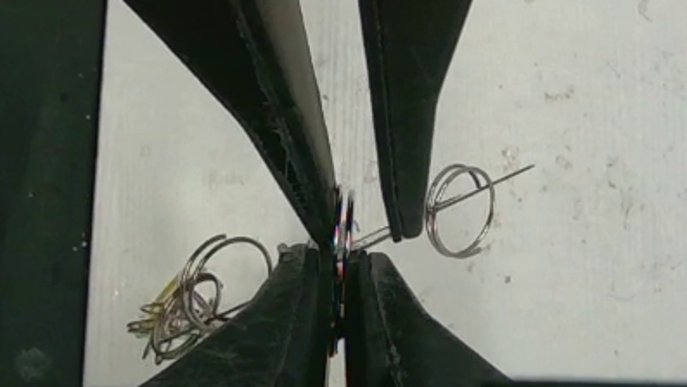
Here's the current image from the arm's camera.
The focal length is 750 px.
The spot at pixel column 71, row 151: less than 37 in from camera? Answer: Yes
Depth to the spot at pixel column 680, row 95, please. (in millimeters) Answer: 454
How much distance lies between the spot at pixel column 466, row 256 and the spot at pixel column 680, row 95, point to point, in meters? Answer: 0.171
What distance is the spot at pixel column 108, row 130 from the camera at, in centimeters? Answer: 38.9
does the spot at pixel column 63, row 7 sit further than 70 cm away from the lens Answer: No
